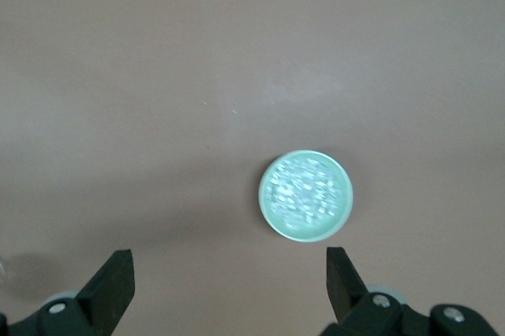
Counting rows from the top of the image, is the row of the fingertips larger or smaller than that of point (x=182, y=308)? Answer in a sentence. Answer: The row number is smaller for the fingertips.
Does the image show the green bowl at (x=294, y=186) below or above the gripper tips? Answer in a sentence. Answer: In the image, the green bowl at (x=294, y=186) is above the gripper tips.
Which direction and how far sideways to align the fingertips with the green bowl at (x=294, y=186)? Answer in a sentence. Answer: To line the gripper up with the green bowl at (x=294, y=186), it needs to move 3.2 inches to the right.
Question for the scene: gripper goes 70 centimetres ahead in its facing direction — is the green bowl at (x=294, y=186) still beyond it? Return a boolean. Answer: False
